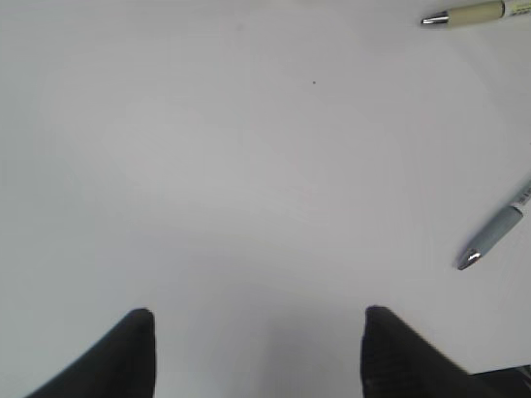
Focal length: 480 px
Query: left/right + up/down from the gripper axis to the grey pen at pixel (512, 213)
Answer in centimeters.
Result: Right 17.5 cm, then down 4.3 cm.
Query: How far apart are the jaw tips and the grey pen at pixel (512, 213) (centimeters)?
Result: 27.4 cm.
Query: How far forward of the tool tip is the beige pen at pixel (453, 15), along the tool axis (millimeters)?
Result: 257 mm.
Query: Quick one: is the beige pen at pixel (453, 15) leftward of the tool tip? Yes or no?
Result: No.
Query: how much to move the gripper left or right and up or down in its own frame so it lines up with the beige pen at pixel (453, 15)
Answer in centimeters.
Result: Right 13.5 cm, then up 8.4 cm.
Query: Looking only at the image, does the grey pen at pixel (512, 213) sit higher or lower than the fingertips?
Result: Higher.
